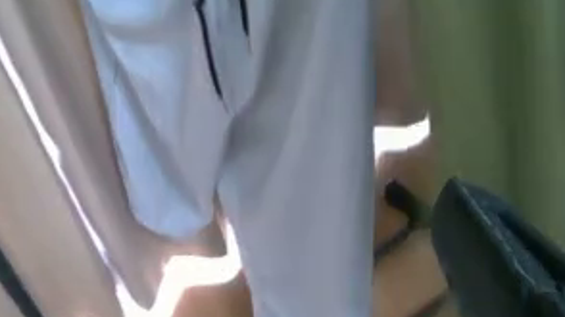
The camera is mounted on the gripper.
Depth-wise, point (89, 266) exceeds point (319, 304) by 306 millimetres.
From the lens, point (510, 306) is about 131 millimetres away.
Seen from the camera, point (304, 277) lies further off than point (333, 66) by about 187 millimetres.
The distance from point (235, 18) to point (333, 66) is 88 millimetres.
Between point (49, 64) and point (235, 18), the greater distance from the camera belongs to point (49, 64).
